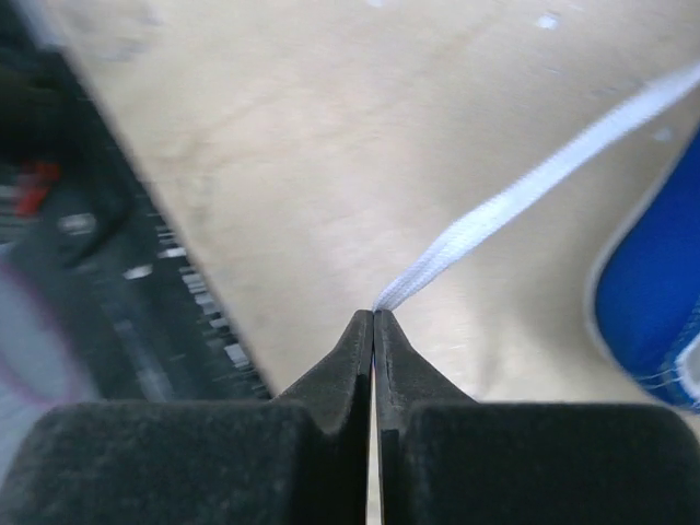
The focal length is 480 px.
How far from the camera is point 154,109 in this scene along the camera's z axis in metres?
0.302

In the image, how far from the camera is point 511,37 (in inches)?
8.49

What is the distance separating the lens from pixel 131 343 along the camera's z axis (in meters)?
0.304

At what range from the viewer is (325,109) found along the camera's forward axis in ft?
0.836

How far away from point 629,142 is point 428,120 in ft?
0.298

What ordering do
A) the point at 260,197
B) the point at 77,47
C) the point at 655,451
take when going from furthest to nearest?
the point at 77,47
the point at 260,197
the point at 655,451

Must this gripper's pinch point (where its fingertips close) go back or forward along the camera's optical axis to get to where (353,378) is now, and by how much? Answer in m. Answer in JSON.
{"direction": "back", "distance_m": 0.060}

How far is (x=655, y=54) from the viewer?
0.192 meters

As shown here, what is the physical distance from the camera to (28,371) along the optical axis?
34.3cm

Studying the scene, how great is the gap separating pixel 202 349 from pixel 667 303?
0.238 meters

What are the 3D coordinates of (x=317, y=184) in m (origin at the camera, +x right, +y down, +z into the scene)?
(-0.017, -0.042, 0.257)

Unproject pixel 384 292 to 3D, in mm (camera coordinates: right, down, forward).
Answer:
(18, 15, 240)

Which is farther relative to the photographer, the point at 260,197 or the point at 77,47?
the point at 77,47

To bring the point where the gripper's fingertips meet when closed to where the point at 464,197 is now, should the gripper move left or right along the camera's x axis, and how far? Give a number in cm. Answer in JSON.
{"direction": "right", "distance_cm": 4.8}

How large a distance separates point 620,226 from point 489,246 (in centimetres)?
5.7

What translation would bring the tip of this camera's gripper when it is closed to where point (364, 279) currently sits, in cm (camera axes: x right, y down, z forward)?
(0.0, -0.9, 9.9)

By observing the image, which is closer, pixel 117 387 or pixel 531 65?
pixel 531 65

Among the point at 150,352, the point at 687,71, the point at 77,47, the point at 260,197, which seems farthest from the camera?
the point at 77,47

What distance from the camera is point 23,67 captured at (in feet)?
1.067

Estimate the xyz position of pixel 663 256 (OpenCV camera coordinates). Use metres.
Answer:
(0.112, -0.002, 0.162)

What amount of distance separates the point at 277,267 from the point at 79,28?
0.714ft

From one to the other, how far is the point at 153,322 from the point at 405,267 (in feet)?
0.538

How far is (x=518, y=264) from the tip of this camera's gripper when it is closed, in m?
0.099

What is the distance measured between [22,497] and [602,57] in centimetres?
23.8

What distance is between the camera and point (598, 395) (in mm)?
204

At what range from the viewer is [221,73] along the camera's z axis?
0.281 m

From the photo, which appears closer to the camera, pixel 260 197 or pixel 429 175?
pixel 429 175
